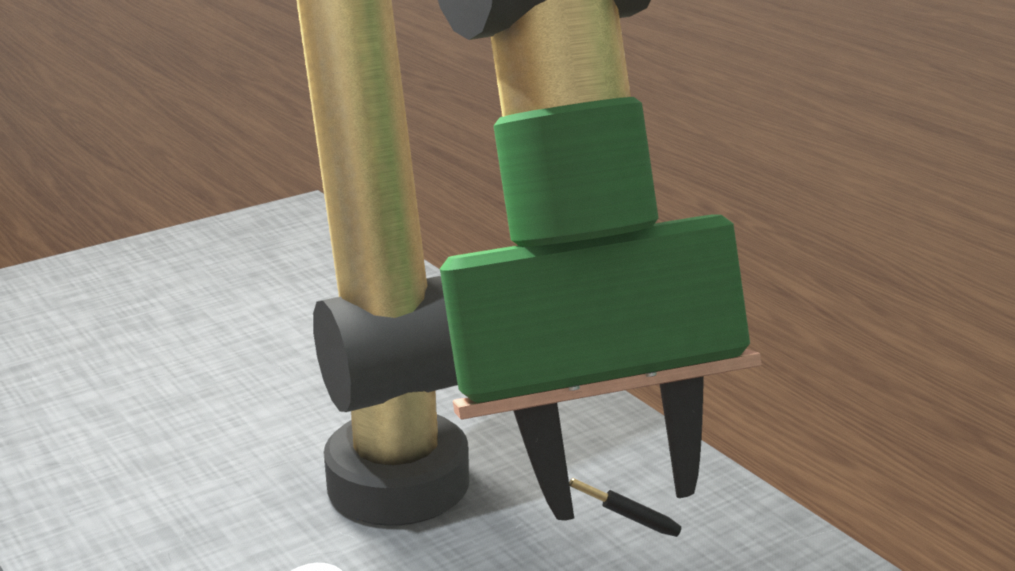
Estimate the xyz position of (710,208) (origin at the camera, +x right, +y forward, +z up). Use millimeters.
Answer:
(449, 3129, 169)

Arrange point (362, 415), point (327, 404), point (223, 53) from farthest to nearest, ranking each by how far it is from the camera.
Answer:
point (223, 53) → point (327, 404) → point (362, 415)

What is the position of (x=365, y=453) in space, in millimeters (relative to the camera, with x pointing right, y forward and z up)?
(-90, 897, -106)

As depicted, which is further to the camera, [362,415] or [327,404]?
[327,404]

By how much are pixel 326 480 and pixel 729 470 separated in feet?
0.874

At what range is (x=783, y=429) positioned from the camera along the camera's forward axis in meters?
2.295

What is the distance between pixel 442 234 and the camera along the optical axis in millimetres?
3027

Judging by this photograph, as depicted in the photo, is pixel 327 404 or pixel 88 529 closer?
pixel 88 529

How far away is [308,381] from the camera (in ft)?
3.485

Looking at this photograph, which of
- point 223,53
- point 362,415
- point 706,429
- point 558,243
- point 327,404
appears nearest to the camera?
point 558,243

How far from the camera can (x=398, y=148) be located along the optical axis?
841 mm

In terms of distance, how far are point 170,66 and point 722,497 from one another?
353.4 centimetres

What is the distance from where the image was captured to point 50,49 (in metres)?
4.350

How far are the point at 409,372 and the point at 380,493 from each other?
8.2 centimetres

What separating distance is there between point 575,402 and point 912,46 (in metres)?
3.501

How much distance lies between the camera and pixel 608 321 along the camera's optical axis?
59.6 cm

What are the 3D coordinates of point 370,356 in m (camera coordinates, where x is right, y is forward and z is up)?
(-0.082, 0.845, -0.042)

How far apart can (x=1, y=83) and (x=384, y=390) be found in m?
3.524

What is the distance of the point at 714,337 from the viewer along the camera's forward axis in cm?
60.4

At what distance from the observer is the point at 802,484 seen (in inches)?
84.66

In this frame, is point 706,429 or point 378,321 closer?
point 378,321

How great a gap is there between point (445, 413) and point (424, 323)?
0.564 feet

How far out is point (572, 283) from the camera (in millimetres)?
593
